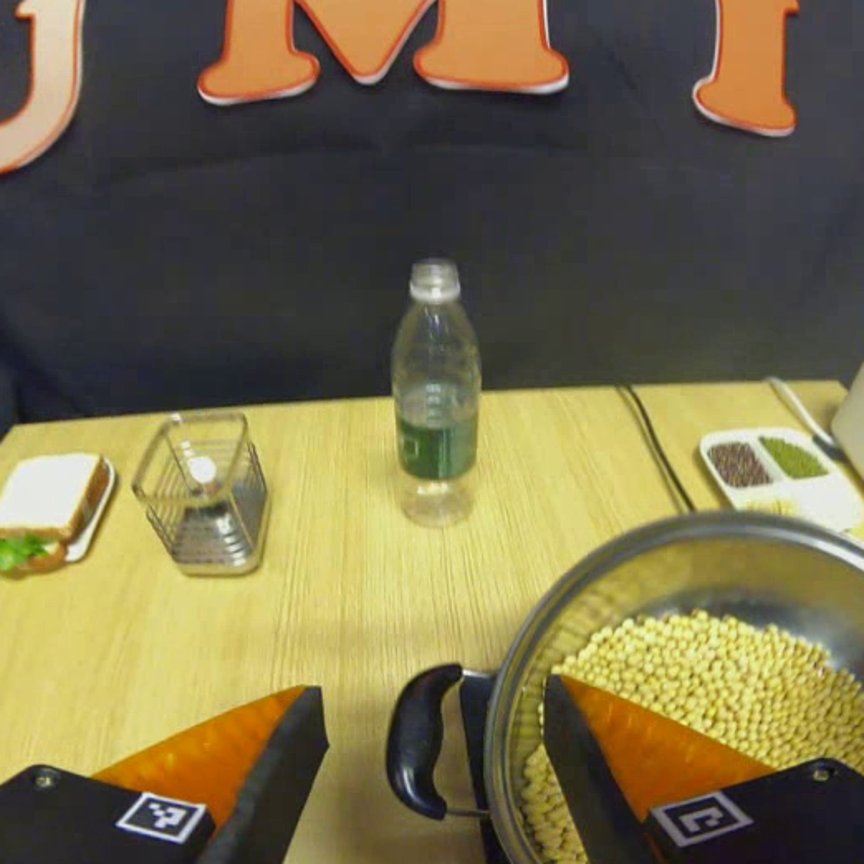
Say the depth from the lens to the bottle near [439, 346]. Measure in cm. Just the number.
32.3

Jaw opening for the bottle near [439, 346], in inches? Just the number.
2.2

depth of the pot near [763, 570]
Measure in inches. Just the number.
10.1

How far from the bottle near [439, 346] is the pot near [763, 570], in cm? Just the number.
25.2

